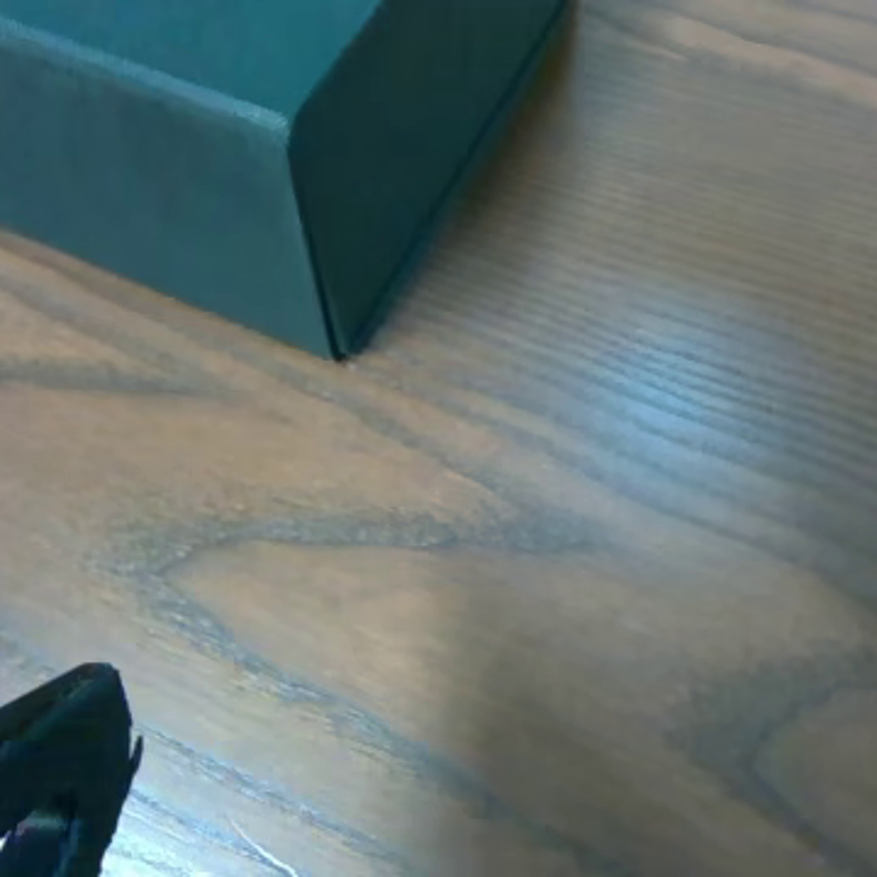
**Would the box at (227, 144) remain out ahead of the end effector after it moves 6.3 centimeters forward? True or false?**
True

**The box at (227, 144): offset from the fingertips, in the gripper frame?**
Left 5.2 centimeters, up 5.9 centimeters, forward 8.7 centimeters

